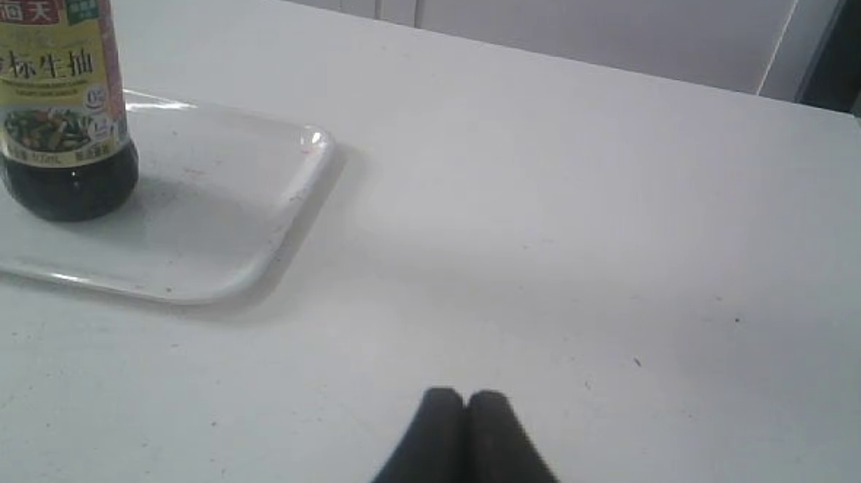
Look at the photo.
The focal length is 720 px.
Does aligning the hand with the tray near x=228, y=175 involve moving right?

No

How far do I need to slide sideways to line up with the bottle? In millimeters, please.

201 mm to the left

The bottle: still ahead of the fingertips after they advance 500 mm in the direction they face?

No

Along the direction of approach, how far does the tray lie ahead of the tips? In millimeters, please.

347 mm

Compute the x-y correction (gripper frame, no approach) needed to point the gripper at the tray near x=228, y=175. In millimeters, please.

146 mm to the left, then 43 mm down

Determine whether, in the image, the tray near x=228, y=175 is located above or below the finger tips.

Above

